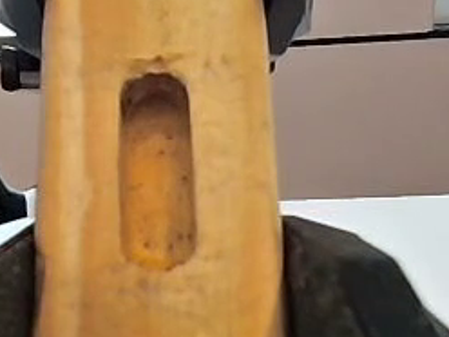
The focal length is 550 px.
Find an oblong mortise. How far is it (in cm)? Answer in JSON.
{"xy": [156, 149], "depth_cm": 9.4}
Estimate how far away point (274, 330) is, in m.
0.08
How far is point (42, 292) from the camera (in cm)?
8.6
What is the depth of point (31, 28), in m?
0.11
